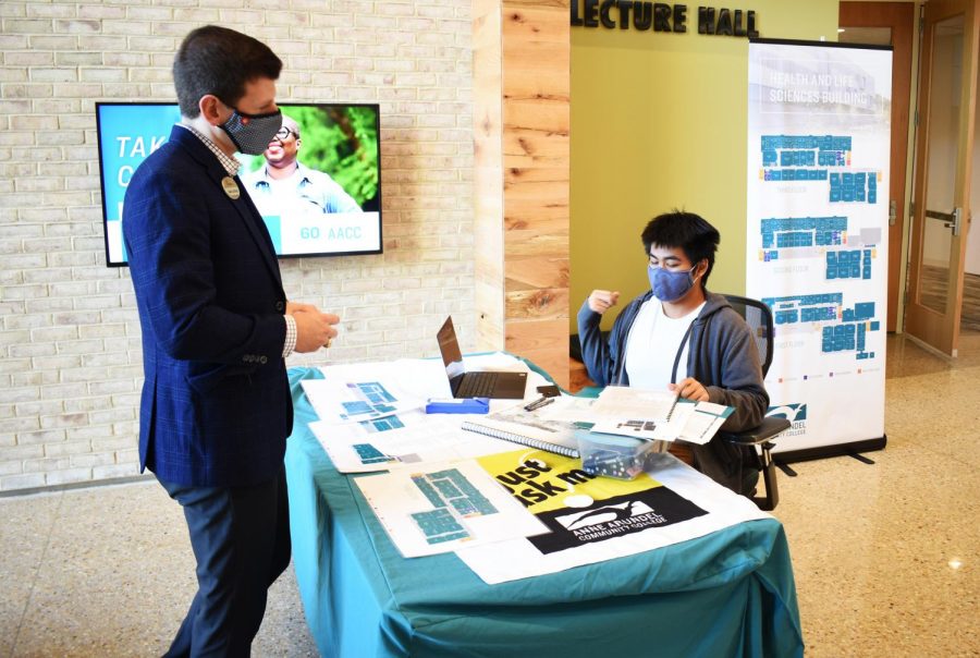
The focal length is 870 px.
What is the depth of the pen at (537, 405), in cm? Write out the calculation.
Opposite edges: (524, 410), (553, 397)
Real size across the line of sight ≈ 9.2 cm
Size in the image = √((553 − 524)² + (410 − 397)²) = 32 px
Distance = focal length × real size / size in the image = 870 × 9.2 / 32 = 250.1 cm
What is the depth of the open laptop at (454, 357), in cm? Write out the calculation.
Opposite edges: (437, 334), (523, 398)
Real size across the line of sight ≈ 34.6 cm
Size in the image = √((523 − 437)² + (398 − 334)²) = 107 px
Distance = focal length × real size / size in the image = 870 × 34.6 / 107 = 281.3 cm
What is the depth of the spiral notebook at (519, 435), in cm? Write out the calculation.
Opposite edges: (464, 421), (578, 449)
Real size across the line of sight ≈ 30.6 cm
Size in the image = √((578 − 464)² + (449 − 421)²) = 117 px
Distance = focal length × real size / size in the image = 870 × 30.6 / 117 = 227.5 cm
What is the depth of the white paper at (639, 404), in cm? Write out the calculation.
Opposite edges: (592, 404), (675, 404)
Real size across the line of sight ≈ 21.0 cm
Size in the image = 675 − 592 = 83 px
Distance = focal length × real size / size in the image = 870 × 21.0 / 83 = 220.1 cm
